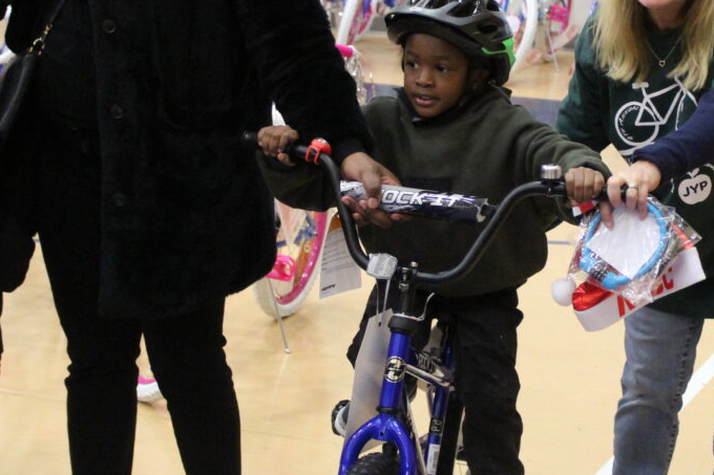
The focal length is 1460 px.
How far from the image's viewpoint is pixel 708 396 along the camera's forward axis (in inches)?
165

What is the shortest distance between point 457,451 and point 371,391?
0.45m

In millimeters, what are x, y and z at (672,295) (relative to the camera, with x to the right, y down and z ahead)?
(615, 113, 2812)

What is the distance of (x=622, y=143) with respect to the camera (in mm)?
2781

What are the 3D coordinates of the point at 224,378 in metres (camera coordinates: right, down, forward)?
(-0.25, 0.27, 2.81)

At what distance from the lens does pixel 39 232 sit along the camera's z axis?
2.75 metres

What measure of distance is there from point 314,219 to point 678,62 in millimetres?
2284

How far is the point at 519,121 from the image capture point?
2.60m

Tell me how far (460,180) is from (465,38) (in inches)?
10.3

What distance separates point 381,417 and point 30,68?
888 millimetres

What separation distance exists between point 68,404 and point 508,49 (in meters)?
1.07

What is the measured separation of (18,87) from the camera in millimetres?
2632

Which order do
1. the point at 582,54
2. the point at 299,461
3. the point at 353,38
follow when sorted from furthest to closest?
1. the point at 353,38
2. the point at 299,461
3. the point at 582,54

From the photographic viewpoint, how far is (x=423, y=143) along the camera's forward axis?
2.63 metres

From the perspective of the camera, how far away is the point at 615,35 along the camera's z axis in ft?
8.96

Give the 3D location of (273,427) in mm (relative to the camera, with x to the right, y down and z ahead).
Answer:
(-219, 503, 3918)

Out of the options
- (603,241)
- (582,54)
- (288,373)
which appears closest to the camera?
(603,241)

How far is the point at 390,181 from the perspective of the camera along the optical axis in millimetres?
2456

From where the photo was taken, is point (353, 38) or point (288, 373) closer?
point (288, 373)

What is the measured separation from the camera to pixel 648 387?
9.53 feet

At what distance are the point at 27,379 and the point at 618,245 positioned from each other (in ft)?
7.93

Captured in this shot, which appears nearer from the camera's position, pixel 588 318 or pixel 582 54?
pixel 588 318

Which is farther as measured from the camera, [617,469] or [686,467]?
[686,467]
